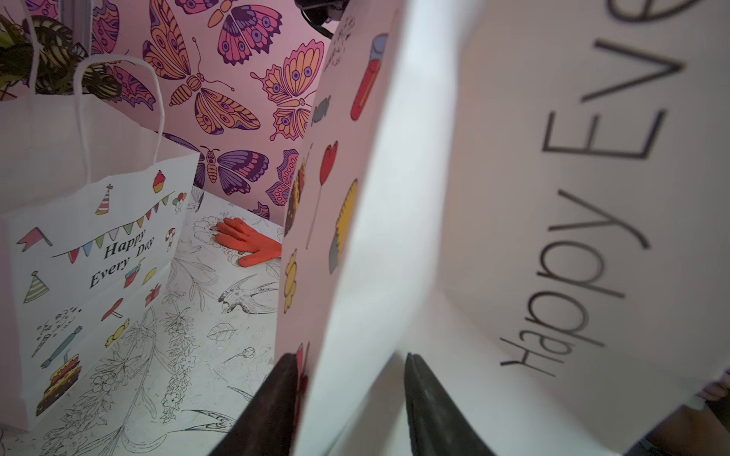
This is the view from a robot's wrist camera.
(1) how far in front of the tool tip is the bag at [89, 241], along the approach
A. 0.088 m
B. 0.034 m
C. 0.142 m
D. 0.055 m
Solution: C
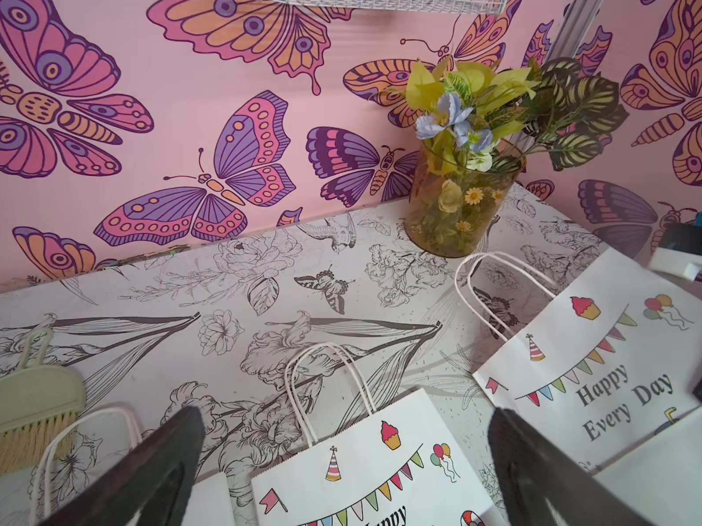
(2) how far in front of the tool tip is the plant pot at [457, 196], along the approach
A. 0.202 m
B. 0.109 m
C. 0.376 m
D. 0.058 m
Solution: C
